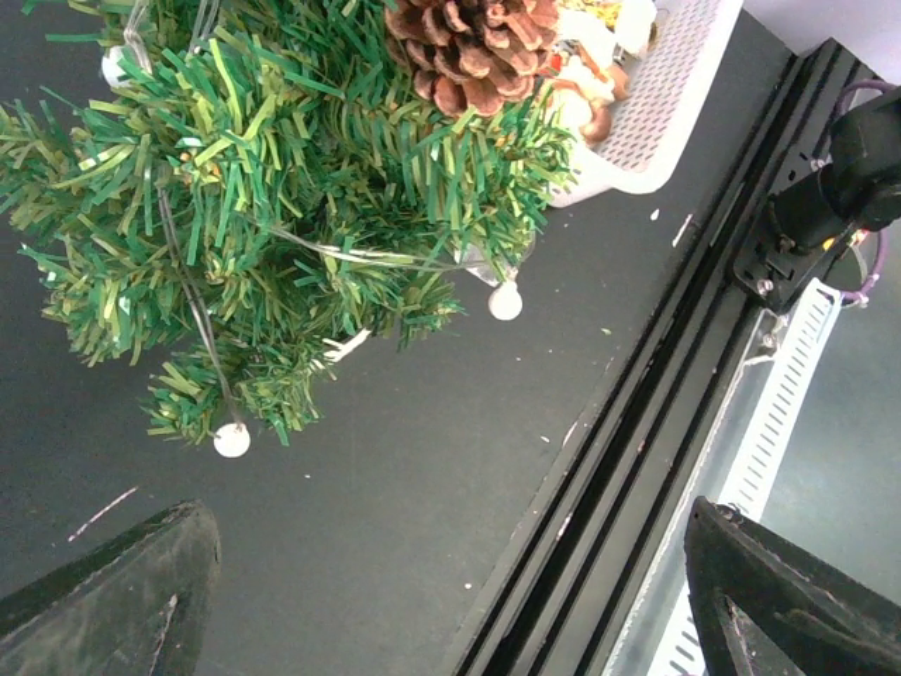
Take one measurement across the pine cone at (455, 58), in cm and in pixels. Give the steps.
Physical size ~ 3.7 cm
Endpoints: (394, 58), (546, 58)
Size in the image = 546 - 394 = 152 px
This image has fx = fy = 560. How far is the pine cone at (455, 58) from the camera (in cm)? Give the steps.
Depth = focal length * physical size / size in the image = 560 * 3.7 / 152 = 13.6 cm
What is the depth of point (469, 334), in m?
0.413
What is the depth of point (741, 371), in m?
0.474
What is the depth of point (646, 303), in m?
0.471
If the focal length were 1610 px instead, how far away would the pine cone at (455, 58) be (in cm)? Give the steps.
Depth = focal length * physical size / size in the image = 1610 * 3.7 / 152 = 39.2 cm
